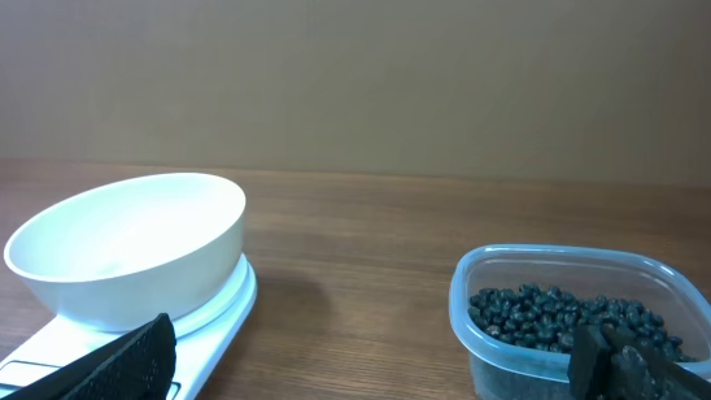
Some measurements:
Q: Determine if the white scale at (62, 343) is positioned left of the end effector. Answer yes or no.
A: yes
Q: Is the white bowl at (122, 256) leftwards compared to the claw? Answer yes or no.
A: yes
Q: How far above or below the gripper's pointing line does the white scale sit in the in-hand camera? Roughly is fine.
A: 0.17 m down relative to the gripper axis.
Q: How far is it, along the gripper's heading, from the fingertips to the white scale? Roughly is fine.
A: That'd be 0.17 m.
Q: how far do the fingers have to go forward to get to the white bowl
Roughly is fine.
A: That'd be 0.25 m.
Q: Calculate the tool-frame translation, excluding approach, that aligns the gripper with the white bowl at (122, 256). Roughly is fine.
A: Shift 0.24 m left and 0.14 m down.
